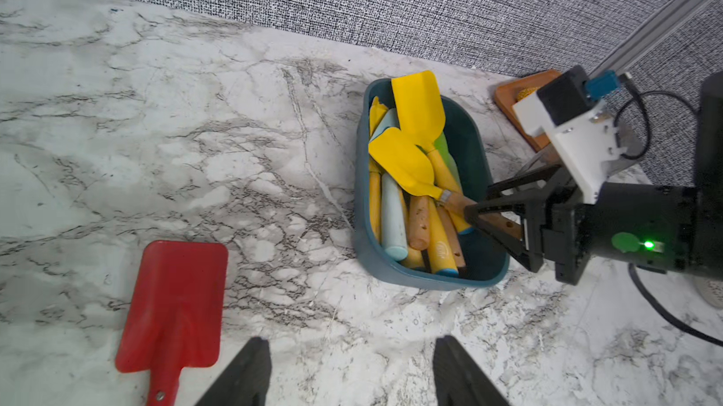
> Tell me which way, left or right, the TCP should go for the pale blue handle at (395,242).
right
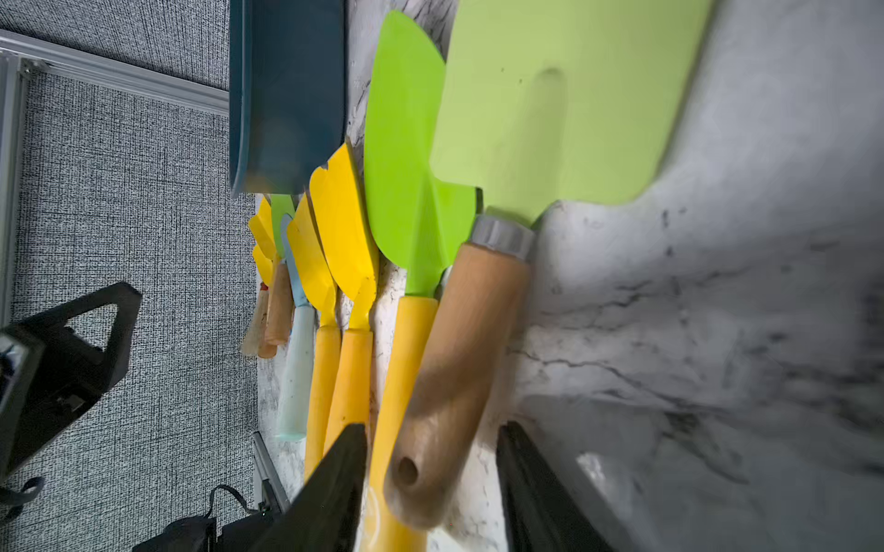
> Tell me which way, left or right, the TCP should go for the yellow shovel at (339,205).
left
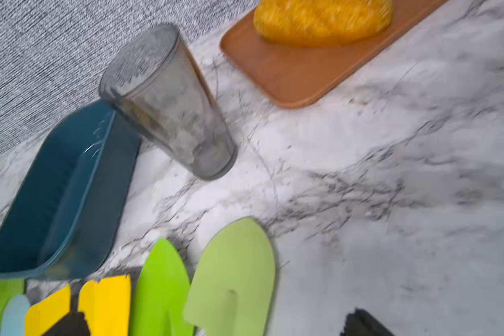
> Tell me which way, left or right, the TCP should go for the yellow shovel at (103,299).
left
